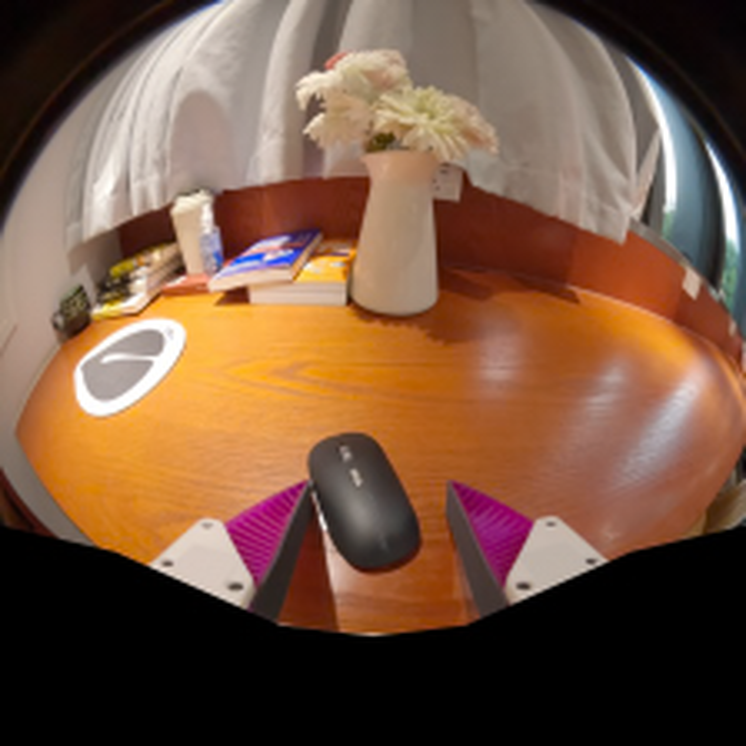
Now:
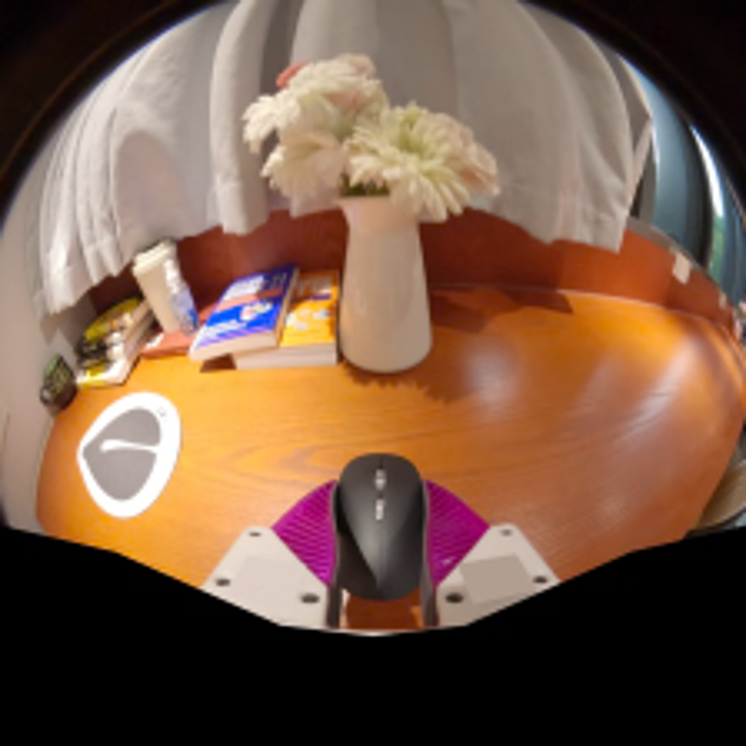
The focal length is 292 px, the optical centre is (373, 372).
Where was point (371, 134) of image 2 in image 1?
[393, 99]
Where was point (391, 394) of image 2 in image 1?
[392, 331]
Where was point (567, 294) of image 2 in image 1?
[576, 290]
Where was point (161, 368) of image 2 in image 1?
[179, 302]
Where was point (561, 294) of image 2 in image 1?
[570, 289]
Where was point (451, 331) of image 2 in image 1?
[458, 295]
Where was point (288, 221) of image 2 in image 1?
[319, 185]
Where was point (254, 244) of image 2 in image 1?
[285, 207]
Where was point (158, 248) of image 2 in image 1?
[198, 194]
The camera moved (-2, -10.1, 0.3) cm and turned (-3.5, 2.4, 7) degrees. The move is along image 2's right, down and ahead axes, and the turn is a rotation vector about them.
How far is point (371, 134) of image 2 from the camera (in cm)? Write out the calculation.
In image 1: (393, 99)
Lens distortion: too large to triangulate
Depth ≈ 17.2 cm
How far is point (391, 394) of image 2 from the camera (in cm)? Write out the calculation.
In image 1: (392, 331)
Lens distortion: small
Without the rotation = (392, 331) rotated by (3.5, -2.4, -7) degrees = (374, 311)
Parallax in y = 311 - 394 = -83 px
Pixels from centre = 311 - 372 = -61 px
Depth = (focal length × move down - pixels from centre × move ahead) / parallax = (292 × (-10.1) - (-61) × 0.3) / (-83) = (-2949.2 - (-18.3)) / (-83) = -2930.9 / (-83) = 35.3 cm
